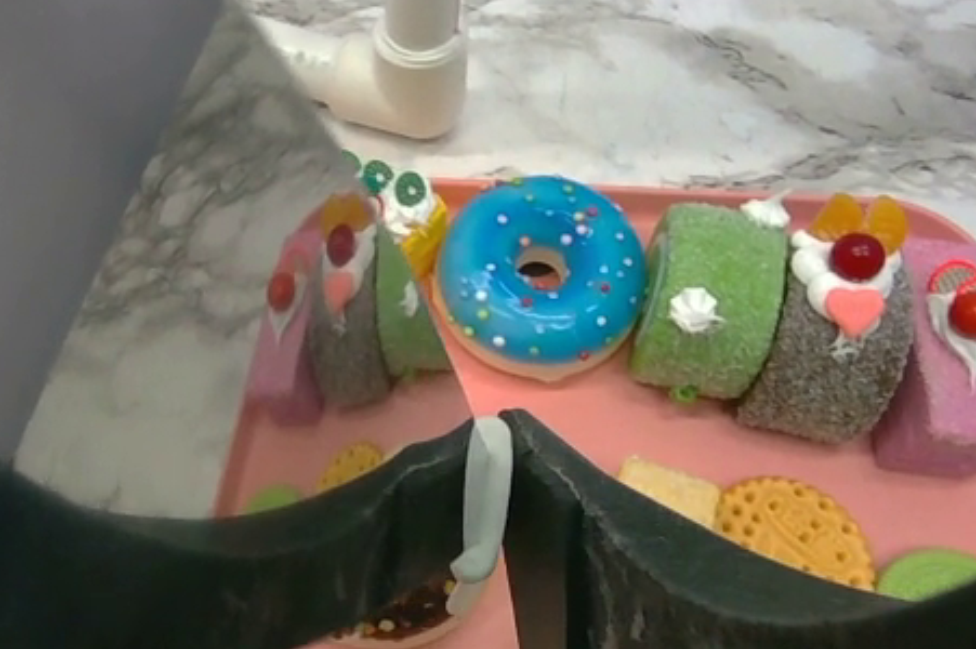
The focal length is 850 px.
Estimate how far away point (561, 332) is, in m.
0.261
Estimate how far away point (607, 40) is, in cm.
35.1
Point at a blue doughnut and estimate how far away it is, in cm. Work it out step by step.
Pixel: (555, 219)
Endpoints: (448, 232), (635, 318)
Apparent span = sqrt((635 - 448)**2 + (318 - 232)**2) = 206 px
Physical span ~ 6.5 cm
Distance = focal length * physical span / apparent span = 850 * 6.5 / 206 = 26.8 cm
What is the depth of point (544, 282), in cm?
28.5
